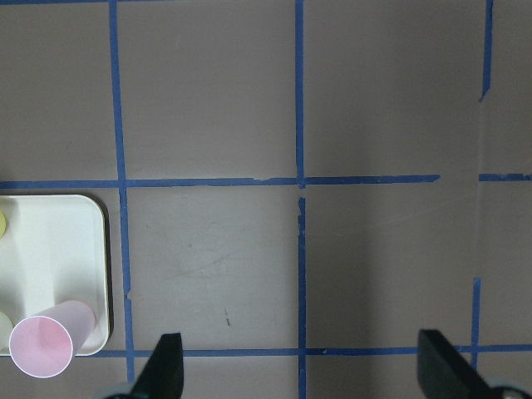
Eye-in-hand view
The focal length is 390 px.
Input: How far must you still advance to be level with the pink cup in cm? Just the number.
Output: 29.3
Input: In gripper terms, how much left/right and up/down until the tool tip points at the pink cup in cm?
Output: 28.7 left, 14.7 down
